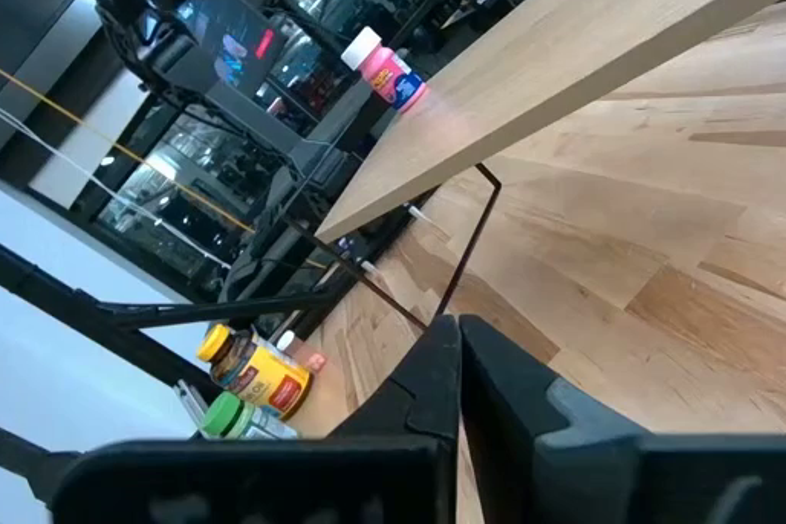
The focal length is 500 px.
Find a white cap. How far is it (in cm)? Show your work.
Position in the image: (367, 40)
Edge pixels: (345, 63), (375, 33)
Size in pixels = √((375 − 345)² + (63 − 33)²) = 42 px
Real size ≈ 3.9 cm
Distance = focal length × real size ÷ size in pixels = 500 × 3.9 ÷ 42 = 46.4 cm
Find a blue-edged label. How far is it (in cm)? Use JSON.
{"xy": [409, 83], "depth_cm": 47.5}
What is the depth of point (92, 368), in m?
2.396
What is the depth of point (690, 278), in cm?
28.6
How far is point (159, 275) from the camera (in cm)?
288.9
